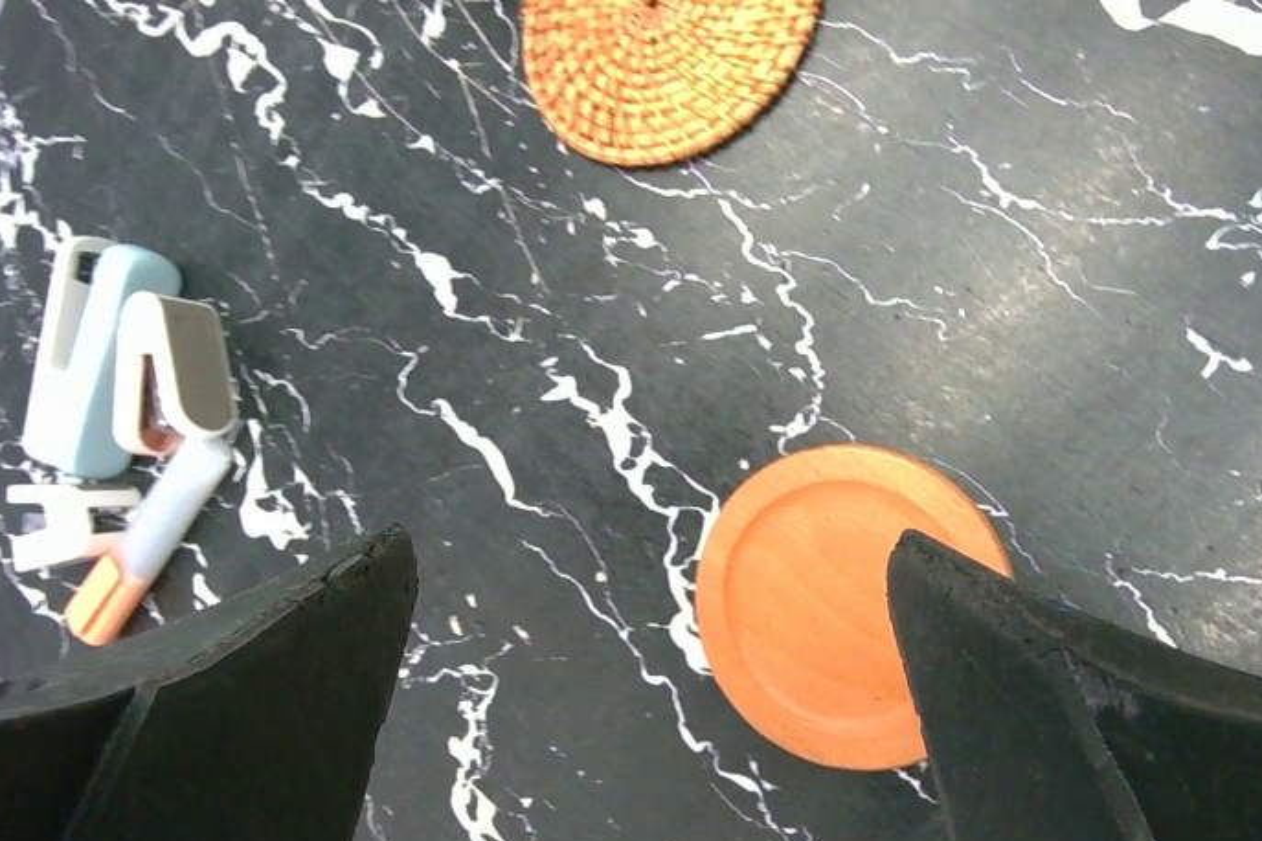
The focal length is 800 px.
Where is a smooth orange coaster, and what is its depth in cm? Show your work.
Pixel: (814, 522)
Edges: (771, 738), (906, 457)
Apparent size = sqrt((906 - 771)^2 + (738 - 457)^2) = 312 px
True size ≈ 8.9 cm
Depth = focal length * true size / apparent size = 800 * 8.9 / 312 = 22.8 cm
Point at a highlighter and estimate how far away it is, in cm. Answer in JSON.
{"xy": [100, 610], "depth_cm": 34.7}
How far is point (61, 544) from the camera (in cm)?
34.3
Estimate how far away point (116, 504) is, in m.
0.348
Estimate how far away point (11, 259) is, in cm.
41.6
